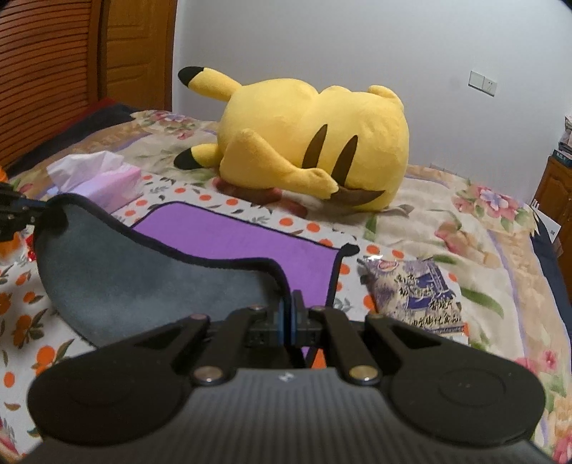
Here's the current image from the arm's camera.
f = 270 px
The depth of pixel (x=506, y=292) is thirty-five centimetres.
By my estimate, pixel (x=419, y=267) is thirty-one centimetres from the camera.
From the viewpoint of this photo, pixel (x=481, y=84) is ninety-eight centimetres away.
